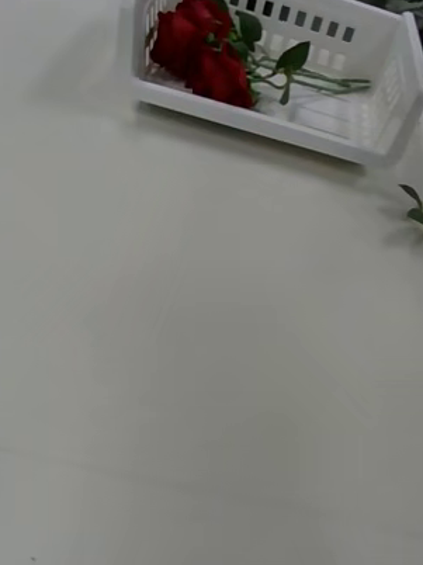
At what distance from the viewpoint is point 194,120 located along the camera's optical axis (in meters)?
0.726

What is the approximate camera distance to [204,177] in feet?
2.120

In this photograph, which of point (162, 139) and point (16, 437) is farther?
point (162, 139)

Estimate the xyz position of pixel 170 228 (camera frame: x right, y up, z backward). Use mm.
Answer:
(-40, 54, -576)

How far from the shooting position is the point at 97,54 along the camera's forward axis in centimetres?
79.2

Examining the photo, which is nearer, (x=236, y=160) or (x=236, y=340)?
(x=236, y=340)

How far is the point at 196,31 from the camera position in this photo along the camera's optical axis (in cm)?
71.5

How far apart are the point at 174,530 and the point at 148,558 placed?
26 millimetres

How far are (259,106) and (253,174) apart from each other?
5.72 inches

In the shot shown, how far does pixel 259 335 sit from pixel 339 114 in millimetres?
435

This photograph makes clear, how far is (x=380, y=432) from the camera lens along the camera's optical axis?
44.8cm

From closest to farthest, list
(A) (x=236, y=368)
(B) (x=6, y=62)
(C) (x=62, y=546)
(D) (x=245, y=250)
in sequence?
1. (C) (x=62, y=546)
2. (A) (x=236, y=368)
3. (D) (x=245, y=250)
4. (B) (x=6, y=62)

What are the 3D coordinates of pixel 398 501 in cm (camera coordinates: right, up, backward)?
(14.6, -17.1, -40.6)

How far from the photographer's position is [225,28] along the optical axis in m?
0.777

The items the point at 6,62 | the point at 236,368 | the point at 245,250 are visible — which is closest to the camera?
the point at 236,368

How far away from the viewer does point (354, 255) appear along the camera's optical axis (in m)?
0.604

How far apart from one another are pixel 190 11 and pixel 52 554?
2.225ft

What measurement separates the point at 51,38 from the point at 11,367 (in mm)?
536

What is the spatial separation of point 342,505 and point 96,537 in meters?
0.180

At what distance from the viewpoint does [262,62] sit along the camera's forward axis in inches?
33.58

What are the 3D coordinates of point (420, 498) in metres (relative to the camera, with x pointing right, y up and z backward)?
(0.166, -0.171, -0.410)

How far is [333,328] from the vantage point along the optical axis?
0.522m
